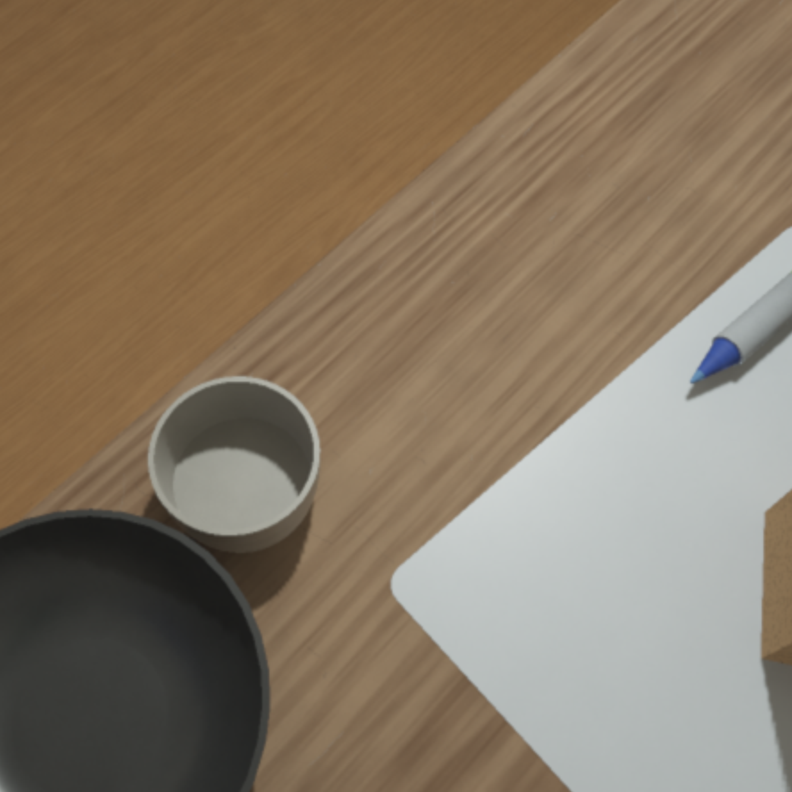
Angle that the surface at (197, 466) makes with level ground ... 0 degrees
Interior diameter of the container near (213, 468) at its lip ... 66 millimetres
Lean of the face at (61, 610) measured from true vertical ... 58 degrees
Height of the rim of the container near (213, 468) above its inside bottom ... 32 millimetres
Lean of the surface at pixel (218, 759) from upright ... 46 degrees
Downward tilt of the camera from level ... 64 degrees
